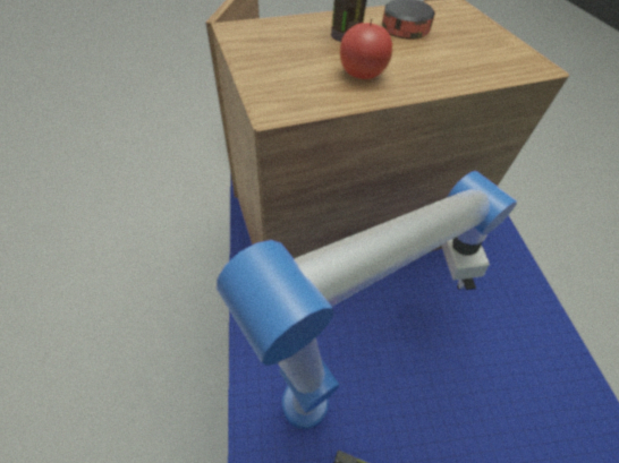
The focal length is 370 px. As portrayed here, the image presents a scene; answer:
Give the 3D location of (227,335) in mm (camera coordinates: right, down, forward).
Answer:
(-344, 434, 1538)

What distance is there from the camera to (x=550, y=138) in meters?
2.453

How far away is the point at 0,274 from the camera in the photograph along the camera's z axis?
165.4cm

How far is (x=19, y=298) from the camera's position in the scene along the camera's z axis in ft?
5.218

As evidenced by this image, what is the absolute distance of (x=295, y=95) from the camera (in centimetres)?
50.0

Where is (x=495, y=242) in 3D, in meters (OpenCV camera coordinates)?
(0.470, 0.028, 0.932)

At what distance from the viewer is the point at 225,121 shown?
30.80 inches

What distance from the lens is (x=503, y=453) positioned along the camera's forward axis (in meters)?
0.653

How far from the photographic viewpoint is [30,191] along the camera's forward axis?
1.955m

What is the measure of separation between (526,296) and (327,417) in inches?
20.81

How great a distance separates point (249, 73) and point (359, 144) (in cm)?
19.1

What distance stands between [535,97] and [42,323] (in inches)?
72.85

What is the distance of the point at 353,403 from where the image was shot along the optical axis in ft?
2.259

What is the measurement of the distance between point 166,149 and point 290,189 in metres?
1.901
